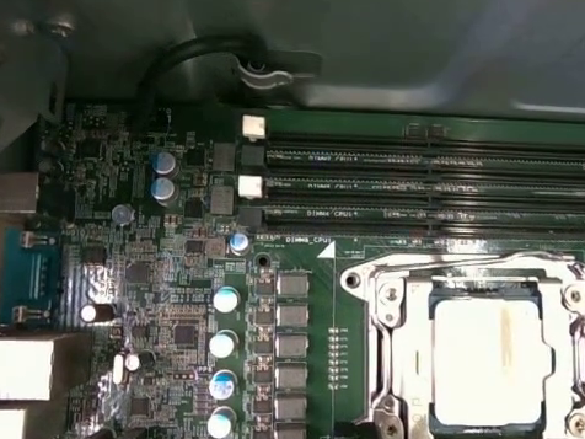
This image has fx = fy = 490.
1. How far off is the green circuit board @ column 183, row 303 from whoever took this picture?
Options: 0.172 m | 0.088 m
0.172 m
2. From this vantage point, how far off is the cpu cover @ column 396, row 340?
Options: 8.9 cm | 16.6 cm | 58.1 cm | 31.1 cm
16.6 cm
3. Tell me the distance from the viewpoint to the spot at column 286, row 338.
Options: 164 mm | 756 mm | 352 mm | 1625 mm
164 mm
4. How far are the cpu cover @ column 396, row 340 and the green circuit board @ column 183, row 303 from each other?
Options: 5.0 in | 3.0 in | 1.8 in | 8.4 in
3.0 in
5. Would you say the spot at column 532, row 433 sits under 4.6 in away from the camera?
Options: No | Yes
No
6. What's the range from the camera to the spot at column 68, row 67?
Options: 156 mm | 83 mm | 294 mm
156 mm
